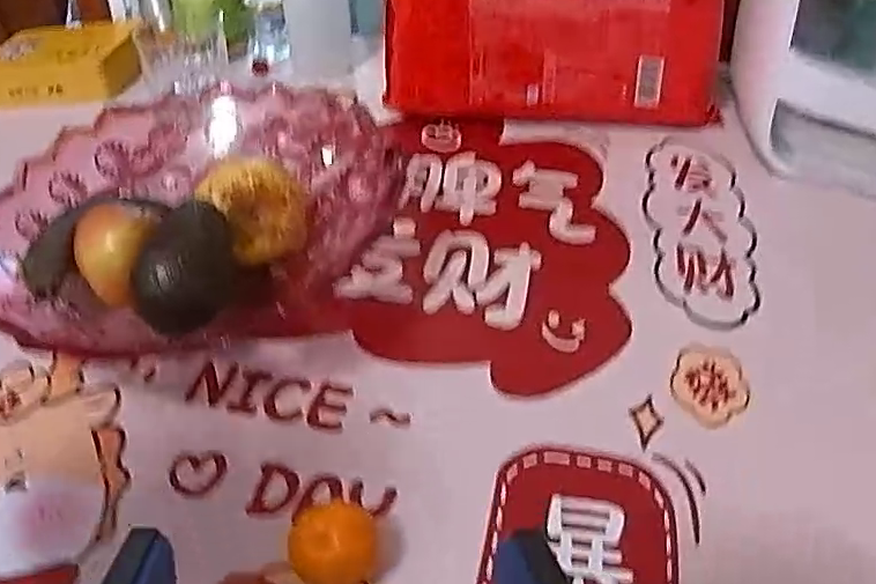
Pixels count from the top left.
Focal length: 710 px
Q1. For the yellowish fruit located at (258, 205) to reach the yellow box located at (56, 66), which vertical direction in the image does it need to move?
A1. up

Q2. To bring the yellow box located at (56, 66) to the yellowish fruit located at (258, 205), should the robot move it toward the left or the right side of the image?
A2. right

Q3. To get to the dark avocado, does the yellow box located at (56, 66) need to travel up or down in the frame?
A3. down

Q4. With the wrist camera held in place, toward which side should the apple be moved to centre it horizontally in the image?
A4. right

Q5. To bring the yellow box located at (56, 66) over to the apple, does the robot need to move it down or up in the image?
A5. down

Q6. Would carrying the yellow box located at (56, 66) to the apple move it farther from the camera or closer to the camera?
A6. closer

